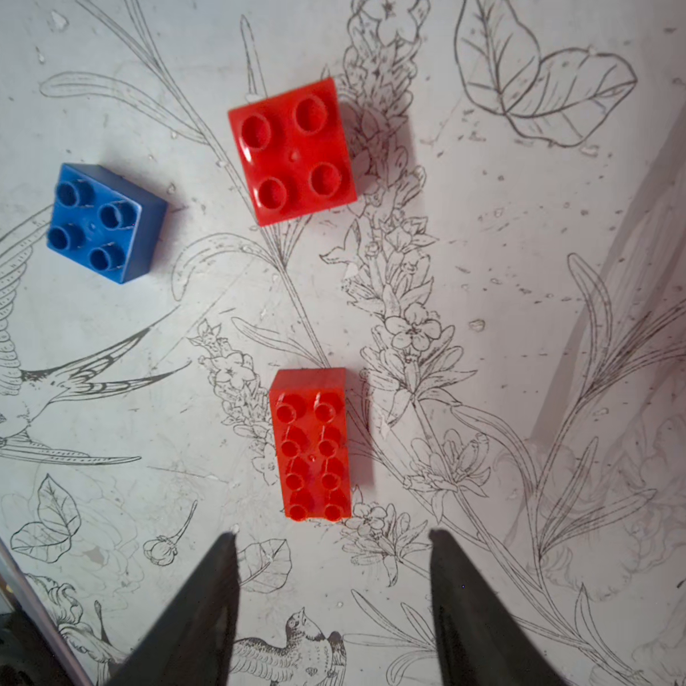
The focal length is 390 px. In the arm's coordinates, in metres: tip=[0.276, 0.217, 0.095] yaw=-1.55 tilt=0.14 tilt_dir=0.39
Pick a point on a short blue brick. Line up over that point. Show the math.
Short blue brick: pixel (103, 224)
Spot straight below the gripper: (344, 408)
Gap right in the image: about -0.088 m
Gap up in the image: about 0.069 m
Image right, in the arm's axes = (cos(yaw), sin(yaw)) = (cos(-1.55), sin(-1.55)) = (0.021, -1.000)
Image up, in the arm's axes = (-sin(yaw), cos(yaw)) = (1.000, 0.021)
Move = gap right * image right + gap up * image up = -0.088 * (0.021, -1.000) + 0.069 * (1.000, 0.021) = (0.067, 0.089) m
Target = tip + move = (0.276, 0.217) + (0.067, 0.089) = (0.343, 0.306) m
Distance to move = sqrt(0.067^2 + 0.089^2) = 0.111 m
Lined up before the move (within 0.02 m)? 0.111 >= 0.02, so no
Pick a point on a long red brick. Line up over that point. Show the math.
Long red brick: pixel (312, 444)
Spot straight below the gripper: (344, 408)
Gap right in the image: about -0.013 m
Gap up in the image: about -0.017 m
Image right, in the arm's axes = (cos(yaw), sin(yaw)) = (cos(-1.55), sin(-1.55)) = (0.021, -1.000)
Image up, in the arm's axes = (-sin(yaw), cos(yaw)) = (1.000, 0.021)
Move = gap right * image right + gap up * image up = -0.013 * (0.021, -1.000) + (-0.017) * (1.000, 0.021) = (-0.017, 0.013) m
Target = tip + move = (0.276, 0.217) + (-0.017, 0.013) = (0.259, 0.230) m
Distance to move = sqrt((-0.017)^2 + 0.013^2) = 0.021 m
Lined up before the move (within 0.02 m)? 0.021 >= 0.02, so no
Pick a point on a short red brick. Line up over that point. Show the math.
Short red brick: pixel (292, 152)
Spot straight below the gripper: (344, 408)
Gap right in the image: about -0.016 m
Gap up in the image: about 0.089 m
Image right, in the arm's axes = (cos(yaw), sin(yaw)) = (cos(-1.55), sin(-1.55)) = (0.021, -1.000)
Image up, in the arm's axes = (-sin(yaw), cos(yaw)) = (1.000, 0.021)
Move = gap right * image right + gap up * image up = -0.016 * (0.021, -1.000) + 0.089 * (1.000, 0.021) = (0.089, 0.018) m
Target = tip + move = (0.276, 0.217) + (0.089, 0.018) = (0.365, 0.235) m
Distance to move = sqrt(0.089^2 + 0.018^2) = 0.091 m
Lined up before the move (within 0.02 m)? 0.091 >= 0.02, so no
